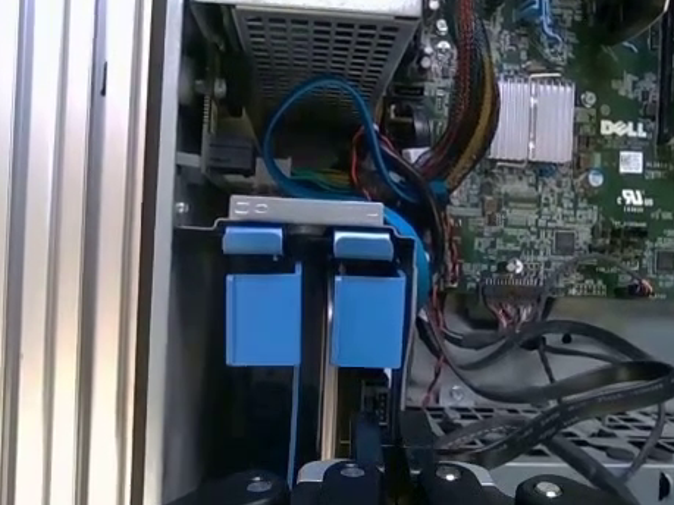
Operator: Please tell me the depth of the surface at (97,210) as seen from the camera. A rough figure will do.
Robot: 32 centimeters
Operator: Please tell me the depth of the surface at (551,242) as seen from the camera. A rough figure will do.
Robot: 31 centimeters
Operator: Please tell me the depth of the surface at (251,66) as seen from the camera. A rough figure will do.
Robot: 20 centimeters
